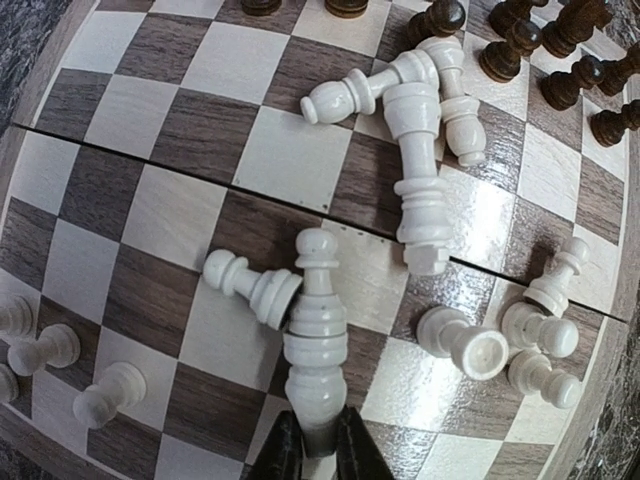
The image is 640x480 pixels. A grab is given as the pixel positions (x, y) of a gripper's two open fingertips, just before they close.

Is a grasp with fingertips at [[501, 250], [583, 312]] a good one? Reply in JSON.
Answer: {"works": true}

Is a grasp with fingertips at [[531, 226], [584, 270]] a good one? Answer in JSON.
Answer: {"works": true}

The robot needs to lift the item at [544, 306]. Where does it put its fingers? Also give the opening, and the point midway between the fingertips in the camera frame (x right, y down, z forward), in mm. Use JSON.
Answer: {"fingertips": [[495, 242], [585, 324]], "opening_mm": 54, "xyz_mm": [79, 16, 97]}

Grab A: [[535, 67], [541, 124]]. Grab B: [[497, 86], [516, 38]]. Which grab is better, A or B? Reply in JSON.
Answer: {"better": "B", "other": "slips"}

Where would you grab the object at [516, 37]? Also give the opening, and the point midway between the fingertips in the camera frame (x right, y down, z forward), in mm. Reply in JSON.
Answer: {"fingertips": [[501, 33], [504, 85]], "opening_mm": 25, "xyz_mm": [70, -67, 100]}

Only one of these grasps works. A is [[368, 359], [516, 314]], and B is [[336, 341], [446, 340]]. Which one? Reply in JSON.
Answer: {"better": "A", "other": "finger_hits_object"}

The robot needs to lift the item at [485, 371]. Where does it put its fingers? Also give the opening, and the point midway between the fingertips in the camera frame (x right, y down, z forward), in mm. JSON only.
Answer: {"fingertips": [[418, 385], [476, 283]], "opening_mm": 35, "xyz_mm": [41, 28, 95]}

